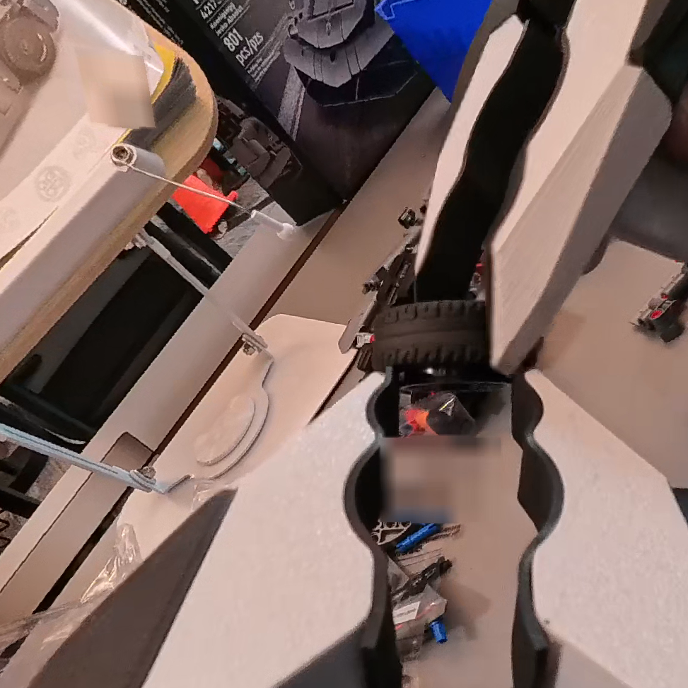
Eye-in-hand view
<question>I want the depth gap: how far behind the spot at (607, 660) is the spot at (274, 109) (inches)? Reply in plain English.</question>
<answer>Just about 20.2 inches.</answer>
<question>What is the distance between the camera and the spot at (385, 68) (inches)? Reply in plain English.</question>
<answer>Roughly 24.5 inches.</answer>
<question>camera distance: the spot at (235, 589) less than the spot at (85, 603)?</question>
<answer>Yes.</answer>
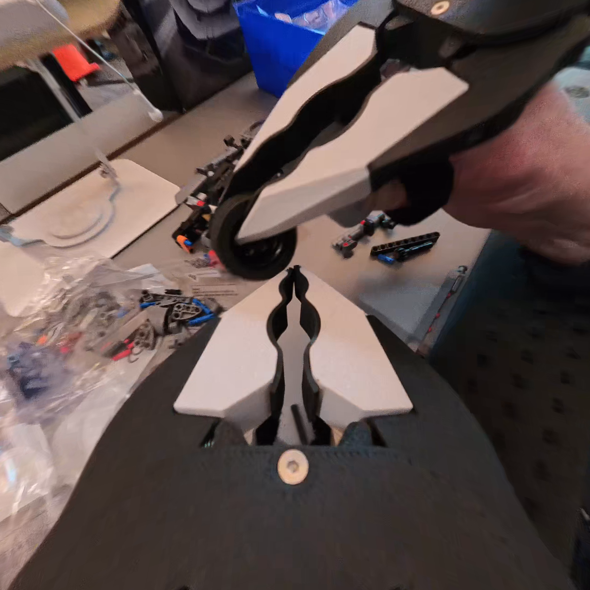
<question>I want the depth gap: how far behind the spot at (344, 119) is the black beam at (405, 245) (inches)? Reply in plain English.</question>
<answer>Just about 5.0 inches.</answer>
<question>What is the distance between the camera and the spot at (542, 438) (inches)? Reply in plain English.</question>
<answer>Roughly 5.9 inches.</answer>
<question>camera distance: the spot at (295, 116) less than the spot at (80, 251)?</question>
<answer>Yes.</answer>
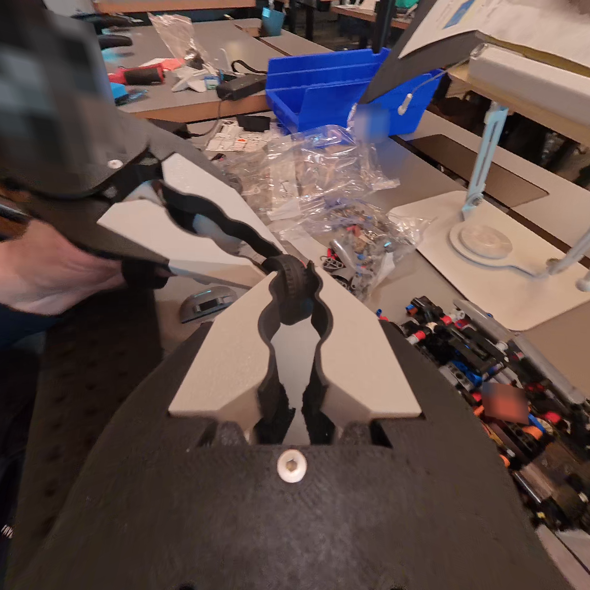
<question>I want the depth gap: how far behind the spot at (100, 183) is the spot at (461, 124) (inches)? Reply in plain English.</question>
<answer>Just about 64.9 inches.</answer>
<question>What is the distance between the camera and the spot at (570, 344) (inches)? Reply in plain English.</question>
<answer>Roughly 9.8 inches.</answer>
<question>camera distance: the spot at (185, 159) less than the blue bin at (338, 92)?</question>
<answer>Yes.</answer>
